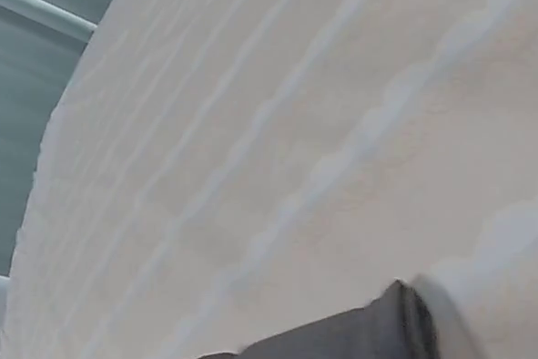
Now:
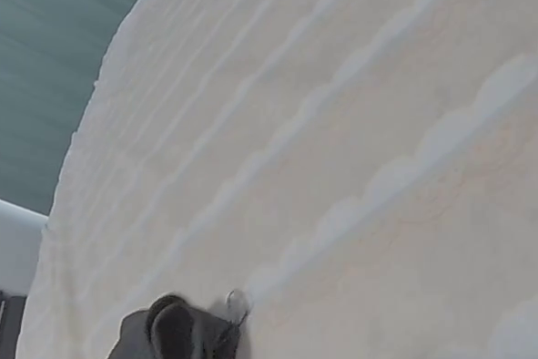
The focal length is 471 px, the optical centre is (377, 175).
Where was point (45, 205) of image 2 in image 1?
[7, 267]
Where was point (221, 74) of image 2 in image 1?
[95, 290]
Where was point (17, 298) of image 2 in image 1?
out of view
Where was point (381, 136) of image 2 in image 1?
out of view
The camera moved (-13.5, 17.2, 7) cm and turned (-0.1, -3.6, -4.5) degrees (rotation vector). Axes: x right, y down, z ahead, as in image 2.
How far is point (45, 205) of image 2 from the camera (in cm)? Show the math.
Match in image 1: (7, 267)
Lens distortion: too large to triangulate
Depth ~ 209.4 cm
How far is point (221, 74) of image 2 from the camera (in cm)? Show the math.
Match in image 1: (95, 290)
Lens distortion: too large to triangulate
Depth ~ 36.5 cm
